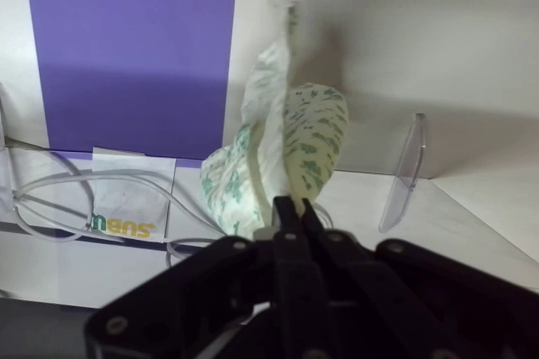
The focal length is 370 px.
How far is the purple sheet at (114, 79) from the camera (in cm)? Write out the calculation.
Actual size ≈ 25.7 cm
Edges: (40, 79), (227, 79)
Size in pixels = 227 − 40 = 187 px
Depth = focal length × actual size ÷ size in pixels = 370 × 25.7 ÷ 187 = 50.9 cm
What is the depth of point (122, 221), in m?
0.594
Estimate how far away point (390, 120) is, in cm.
53.6
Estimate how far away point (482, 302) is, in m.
0.098
